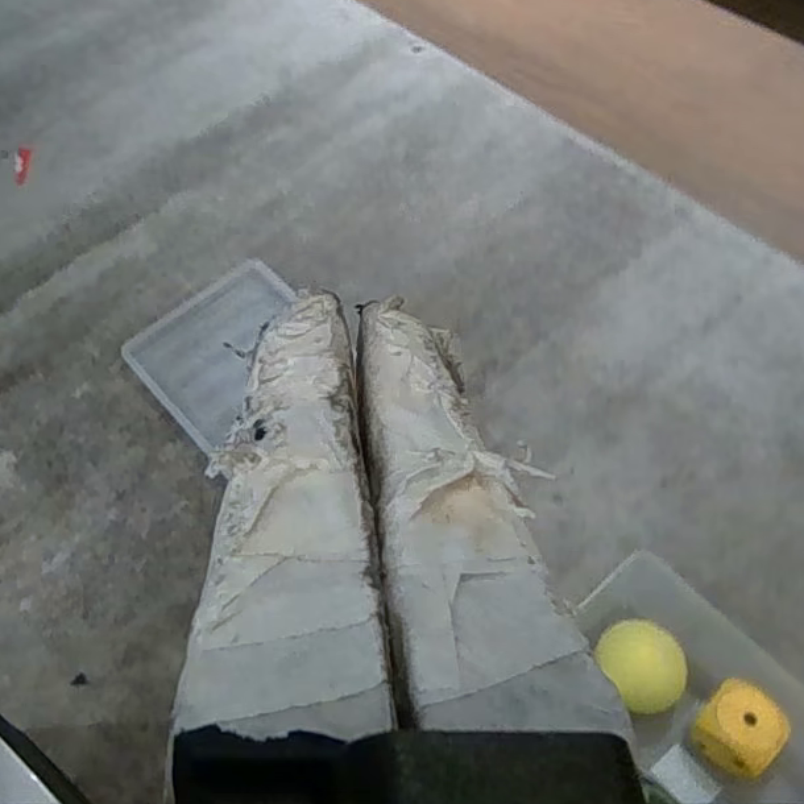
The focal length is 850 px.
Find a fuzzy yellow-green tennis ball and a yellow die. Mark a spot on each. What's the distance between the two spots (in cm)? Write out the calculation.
Fuzzy yellow-green tennis ball: pixel (639, 654), depth: about 61.5 cm
Yellow die: pixel (740, 729), depth: about 58.5 cm
Difference across the image: about 7.2 cm
Depth difference = 61.5 - 58.5 = 3.0 cm
Distance = sqrt(difference across the image^2 + depth difference^2) = sqrt(7.2^2 + 3.0^2) = 7.8 cm
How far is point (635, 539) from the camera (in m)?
0.719
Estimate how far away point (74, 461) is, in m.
0.832
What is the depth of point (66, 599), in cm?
75.5
